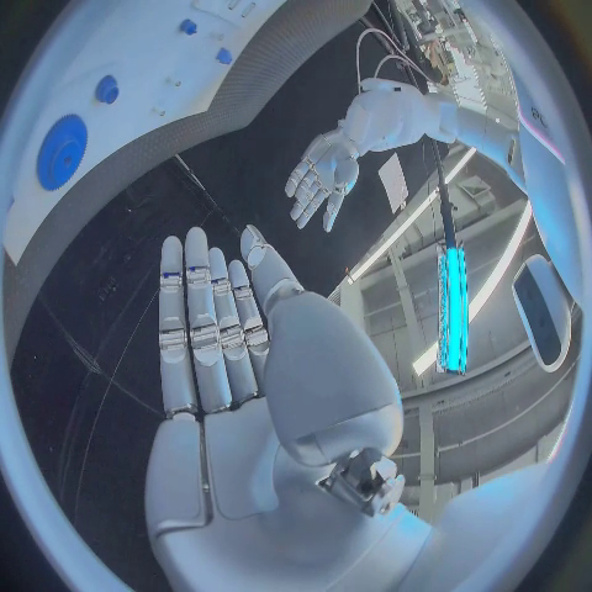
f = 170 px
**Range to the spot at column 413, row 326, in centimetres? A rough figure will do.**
The camera is 194 cm from the spot at column 413, row 326.

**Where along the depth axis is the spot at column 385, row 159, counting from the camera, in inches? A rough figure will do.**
It's roughly 36 in from the lens.

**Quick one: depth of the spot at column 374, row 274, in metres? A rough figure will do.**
About 2.89 m.

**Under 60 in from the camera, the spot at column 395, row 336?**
No

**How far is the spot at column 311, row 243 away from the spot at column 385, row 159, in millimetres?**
That's roughly 735 mm.

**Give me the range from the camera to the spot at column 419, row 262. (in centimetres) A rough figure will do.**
Its depth is about 245 cm.

